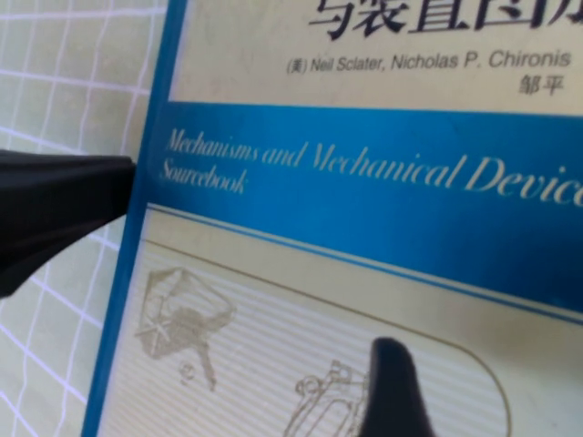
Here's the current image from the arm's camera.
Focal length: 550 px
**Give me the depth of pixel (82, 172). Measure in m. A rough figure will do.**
0.23

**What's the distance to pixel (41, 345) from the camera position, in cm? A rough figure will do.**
32

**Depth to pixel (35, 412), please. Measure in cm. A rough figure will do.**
32

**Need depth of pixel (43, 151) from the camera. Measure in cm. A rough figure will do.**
35

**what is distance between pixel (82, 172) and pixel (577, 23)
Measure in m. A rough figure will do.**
0.19

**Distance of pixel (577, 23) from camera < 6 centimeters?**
No

